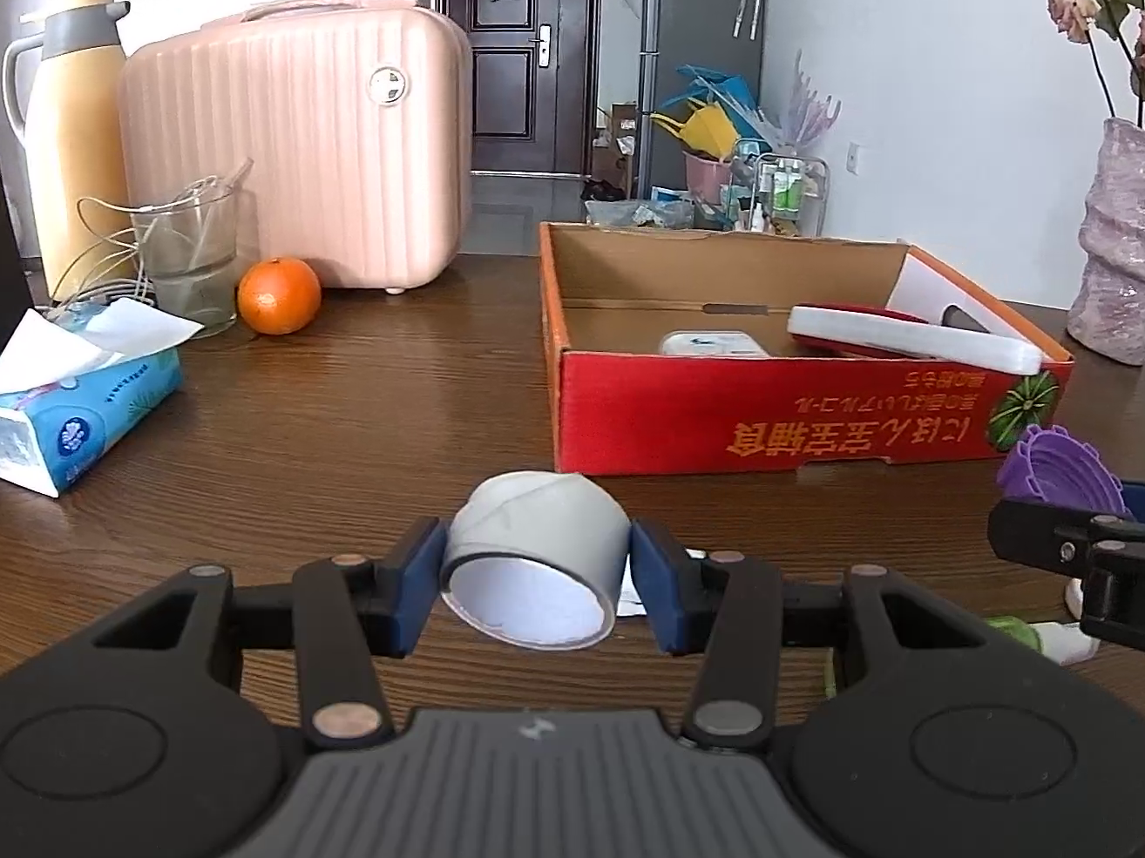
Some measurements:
(1) Does the grey tape roll fail to be farther from the camera than the tissue pack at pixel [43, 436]?
Solution: yes
(2) Is it false that the grey tape roll is closer to the camera than the tissue pack?
Solution: no
(3) In a left-right mirrored copy of the photo, which side of the tissue pack is the grey tape roll on, right or left?
Solution: left
(4) To keep a tool well away from the tissue pack, on which side of the grey tape roll should it wait, left or right in the image?
Solution: right
(5) If arms enter from the left and right edges of the photo and the nearer arm always does the grasp, should the right arm take the pink suitcase at pixel [342, 94]?
Solution: no
